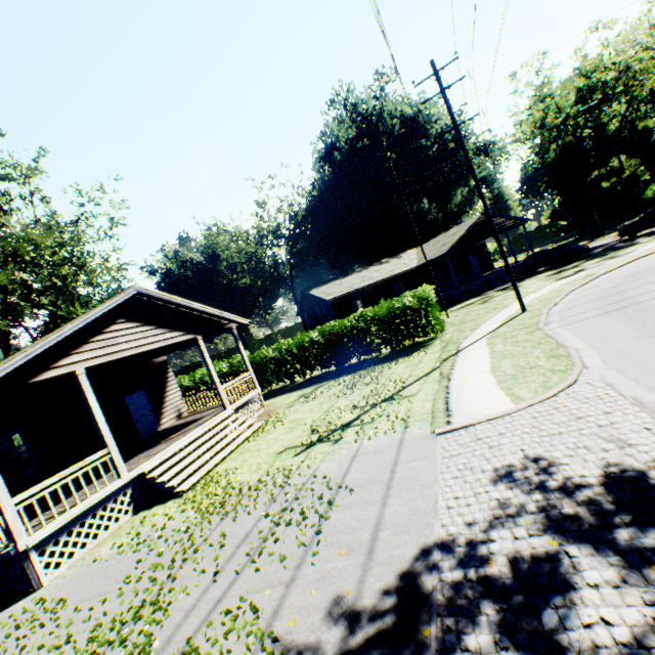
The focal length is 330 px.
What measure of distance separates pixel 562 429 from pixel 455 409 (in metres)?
2.42

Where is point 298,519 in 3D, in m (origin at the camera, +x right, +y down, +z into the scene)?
(-0.54, 3.55, 6.05)

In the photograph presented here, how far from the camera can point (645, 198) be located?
46.5 meters

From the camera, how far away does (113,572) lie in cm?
677

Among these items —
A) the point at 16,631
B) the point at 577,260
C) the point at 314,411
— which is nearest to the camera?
the point at 16,631

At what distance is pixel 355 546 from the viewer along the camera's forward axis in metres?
4.83

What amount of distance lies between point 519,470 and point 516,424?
1.45 metres

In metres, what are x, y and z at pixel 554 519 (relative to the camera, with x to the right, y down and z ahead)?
(2.70, 2.28, 3.90)

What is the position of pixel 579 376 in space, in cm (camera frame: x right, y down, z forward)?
(552, 106, 717)

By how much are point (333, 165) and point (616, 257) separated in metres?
40.4

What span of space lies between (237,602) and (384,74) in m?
57.8

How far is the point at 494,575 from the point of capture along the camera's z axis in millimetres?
3547

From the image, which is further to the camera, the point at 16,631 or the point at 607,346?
the point at 607,346

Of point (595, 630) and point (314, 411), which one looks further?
point (314, 411)

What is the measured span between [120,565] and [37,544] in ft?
7.67

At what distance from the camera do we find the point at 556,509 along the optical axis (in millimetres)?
4023

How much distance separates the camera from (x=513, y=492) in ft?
15.0

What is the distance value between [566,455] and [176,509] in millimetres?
8937

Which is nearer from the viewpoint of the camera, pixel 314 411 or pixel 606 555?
pixel 606 555

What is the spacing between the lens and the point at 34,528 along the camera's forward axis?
27.6ft

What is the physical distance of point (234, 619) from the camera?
14.2 ft

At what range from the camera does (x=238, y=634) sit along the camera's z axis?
4.06 m

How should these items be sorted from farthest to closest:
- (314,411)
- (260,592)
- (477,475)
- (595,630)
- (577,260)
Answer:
(577,260) → (314,411) → (477,475) → (260,592) → (595,630)
